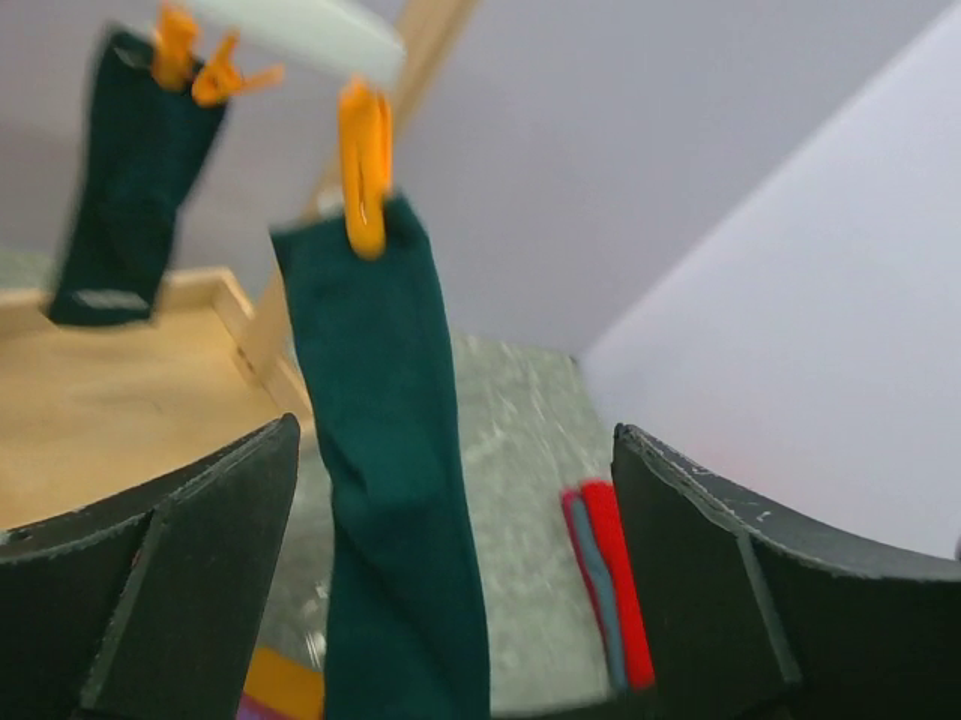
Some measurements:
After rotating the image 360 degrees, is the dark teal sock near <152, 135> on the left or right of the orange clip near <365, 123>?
left
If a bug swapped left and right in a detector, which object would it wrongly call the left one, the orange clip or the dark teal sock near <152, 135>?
the orange clip
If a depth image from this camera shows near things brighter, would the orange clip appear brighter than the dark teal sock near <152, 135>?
yes
